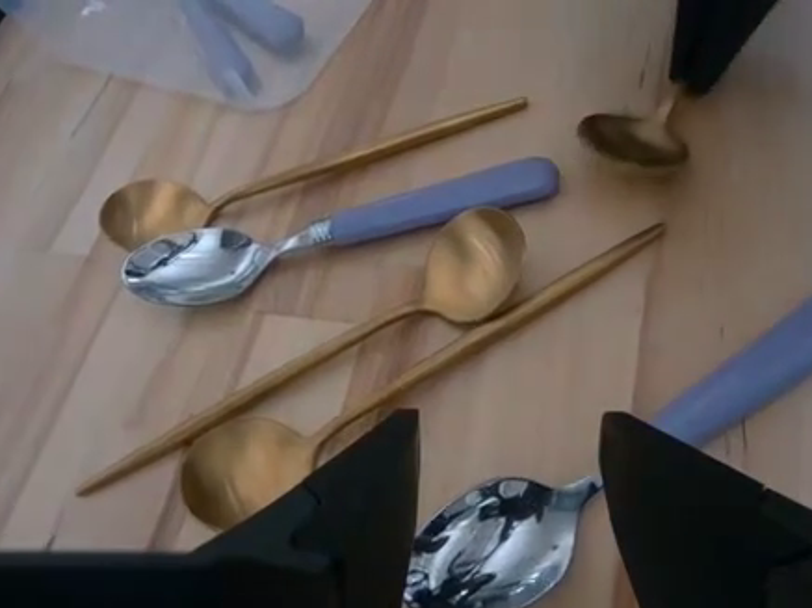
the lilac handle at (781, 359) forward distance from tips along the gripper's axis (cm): 7
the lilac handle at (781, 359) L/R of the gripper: right
